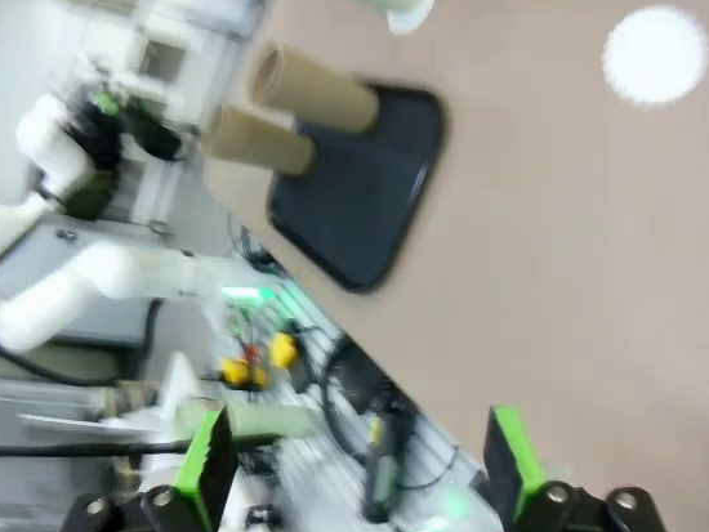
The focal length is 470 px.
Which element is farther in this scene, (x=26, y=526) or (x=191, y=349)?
(x=191, y=349)

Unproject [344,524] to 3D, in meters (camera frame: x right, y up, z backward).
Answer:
(-0.016, -0.451, -0.731)

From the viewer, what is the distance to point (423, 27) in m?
0.557

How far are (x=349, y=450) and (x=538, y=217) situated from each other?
52.9cm

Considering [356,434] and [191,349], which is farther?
[191,349]

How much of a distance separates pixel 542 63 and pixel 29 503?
3365 mm

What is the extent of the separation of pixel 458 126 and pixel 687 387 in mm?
347

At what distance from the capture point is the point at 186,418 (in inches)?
28.14

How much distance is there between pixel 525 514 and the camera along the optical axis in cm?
8.5

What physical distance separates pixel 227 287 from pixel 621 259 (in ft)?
2.746

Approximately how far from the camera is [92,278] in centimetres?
83.0

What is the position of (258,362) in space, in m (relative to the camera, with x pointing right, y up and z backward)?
(-0.215, -0.216, -1.019)

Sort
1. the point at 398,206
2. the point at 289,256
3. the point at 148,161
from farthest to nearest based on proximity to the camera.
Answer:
1. the point at 148,161
2. the point at 289,256
3. the point at 398,206

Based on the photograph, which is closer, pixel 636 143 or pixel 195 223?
pixel 636 143

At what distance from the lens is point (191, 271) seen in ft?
3.158

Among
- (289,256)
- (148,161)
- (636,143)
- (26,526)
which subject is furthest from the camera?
(148,161)

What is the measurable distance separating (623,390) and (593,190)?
16.7cm

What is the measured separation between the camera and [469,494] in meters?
0.556

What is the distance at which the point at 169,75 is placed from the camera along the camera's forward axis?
379.4cm

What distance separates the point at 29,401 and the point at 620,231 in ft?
13.023

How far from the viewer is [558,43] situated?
1.298 feet

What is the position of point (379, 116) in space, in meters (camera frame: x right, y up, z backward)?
(0.033, 0.197, -0.596)

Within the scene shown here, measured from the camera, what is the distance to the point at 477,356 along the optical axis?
0.429 meters
